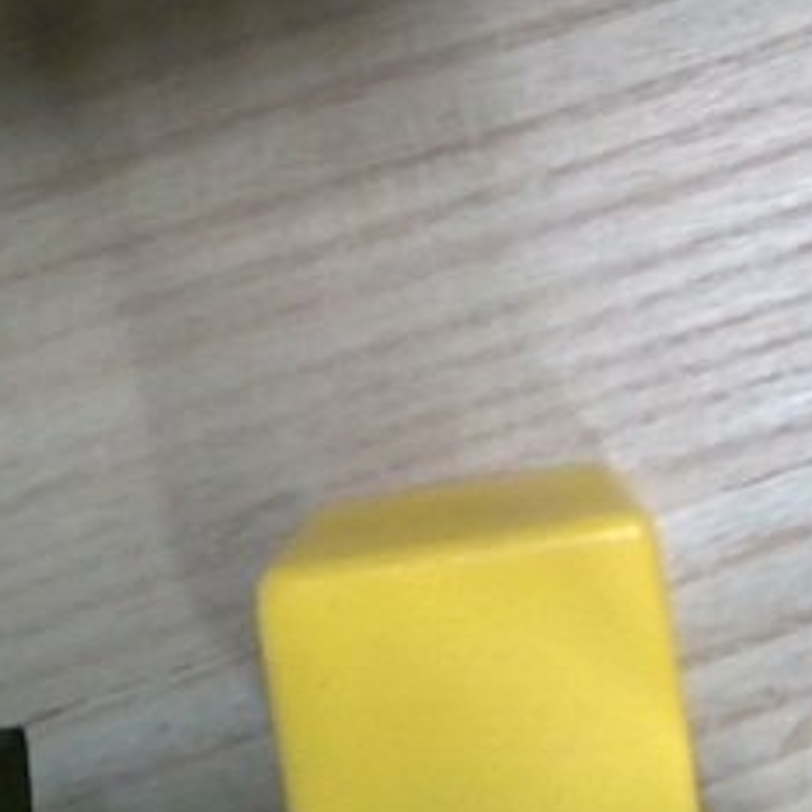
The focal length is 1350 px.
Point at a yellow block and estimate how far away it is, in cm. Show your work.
Position in the image: (468, 639)
Edge pixels: (282, 746), (677, 680)
Size in the image = √((677 - 282)² + (746 - 680)²) = 400 px
Real size ≈ 4.8 cm
Distance = focal length · real size / size in the image = 1350 · 4.8 / 400 = 16.2 cm
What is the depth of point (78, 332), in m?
0.209
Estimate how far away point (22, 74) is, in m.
0.207
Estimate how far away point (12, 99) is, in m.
0.207
